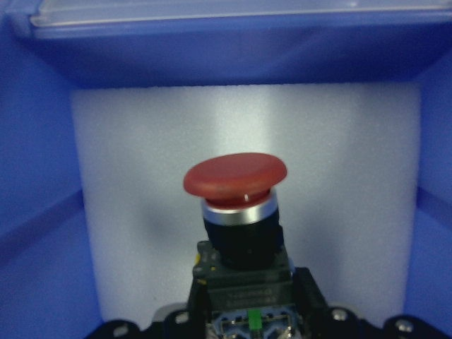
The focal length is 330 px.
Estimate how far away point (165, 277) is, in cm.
21.4
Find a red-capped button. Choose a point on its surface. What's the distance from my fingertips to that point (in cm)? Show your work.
Where the fingertips would meet: pixel (251, 287), depth ≈ 16.0 cm
Red-capped button: pixel (233, 180), depth ≈ 12.3 cm
Ahead = object depth − fingertip depth = 12.3 − 16.0 = -3.7 cm
Right of the fingertips ≈ -1.0 cm
Down from the fingertips ≈ -5.4 cm
Distance = √(ahead² + right² + down²) = √((-3.7)² + (-1.0)² + (-5.4)²) = 6.6 cm
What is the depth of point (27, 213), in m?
0.16
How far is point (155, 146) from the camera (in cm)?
19.5
